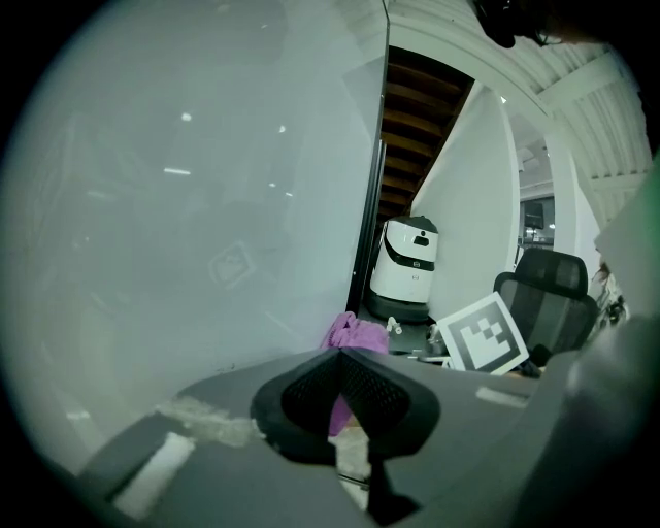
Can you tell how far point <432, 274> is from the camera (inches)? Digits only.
57.0

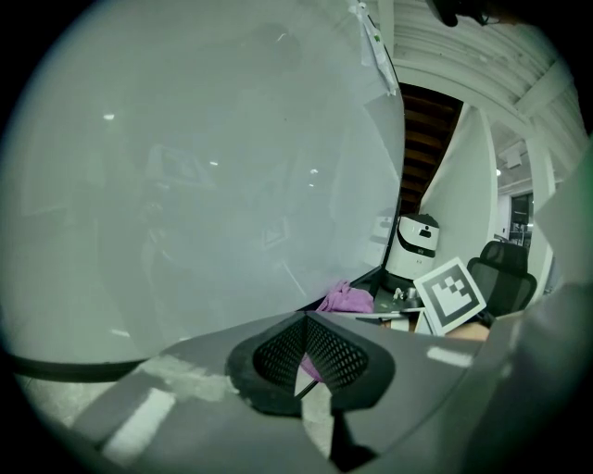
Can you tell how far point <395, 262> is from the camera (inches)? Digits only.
61.8

